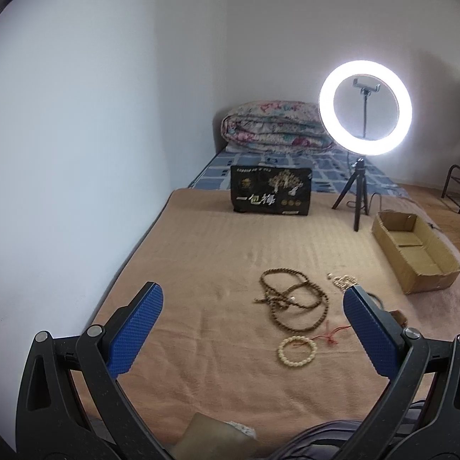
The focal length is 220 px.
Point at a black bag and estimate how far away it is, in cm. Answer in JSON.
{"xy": [271, 191], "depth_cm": 62.5}
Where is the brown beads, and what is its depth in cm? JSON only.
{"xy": [292, 304], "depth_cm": 36.4}
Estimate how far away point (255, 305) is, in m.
0.380
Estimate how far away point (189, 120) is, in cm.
84.2
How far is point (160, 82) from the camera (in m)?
0.551
